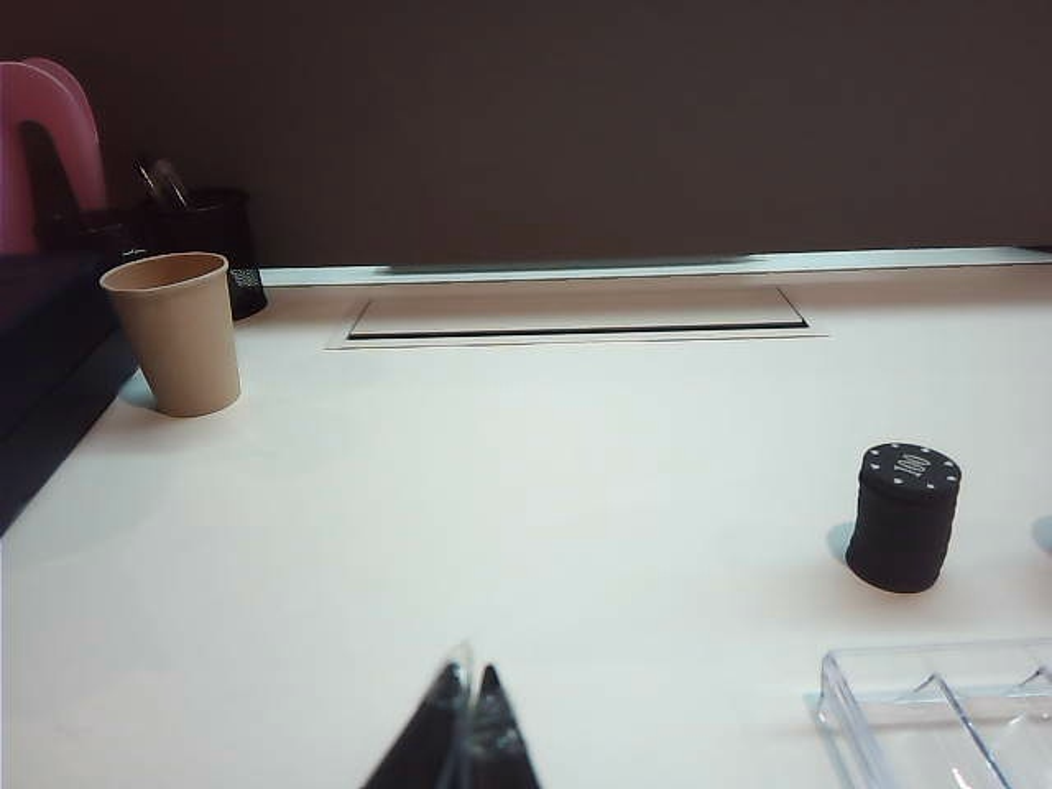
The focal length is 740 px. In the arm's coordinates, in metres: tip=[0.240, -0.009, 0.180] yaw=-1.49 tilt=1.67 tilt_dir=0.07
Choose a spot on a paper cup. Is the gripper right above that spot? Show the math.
Paper cup: pixel (175, 329)
Where the gripper would land: below the picture
Offset right in the picture ≈ -0.224 m
Offset up in the picture ≈ 0.367 m
Picture right, in the arm's axes = (cos(yaw), sin(yaw)) = (cos(-1.49), sin(-1.49)) = (0.081, -0.997)
Picture up, in the arm's axes = (-sin(yaw), cos(yaw)) = (0.997, 0.081)
Move = offset right × picture right + offset up × picture up = -0.224 × (0.081, -0.997) + 0.367 × (0.997, 0.081) = (0.348, 0.253) m
New position = tip + move = (0.240, -0.009) + (0.348, 0.253) = (0.588, 0.244) m
Length of the move = √(0.348² + 0.253²) = 0.430 m
Lined up (within 0.02 m)? 0.430 ≥ 0.02, so no
